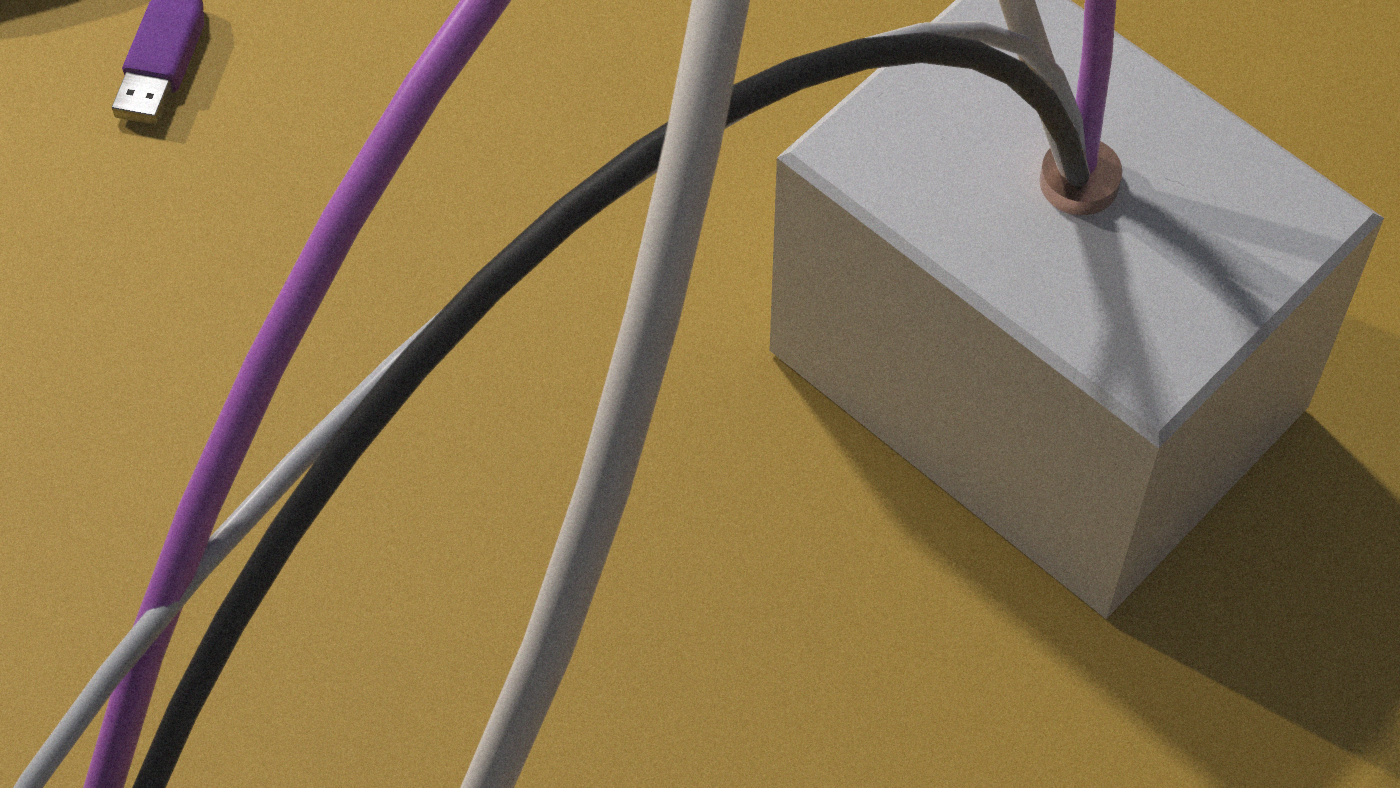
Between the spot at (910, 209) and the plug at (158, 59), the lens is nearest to the spot at (910, 209).
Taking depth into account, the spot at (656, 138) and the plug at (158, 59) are 33.9cm apart.
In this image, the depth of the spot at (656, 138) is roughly 36.4cm.
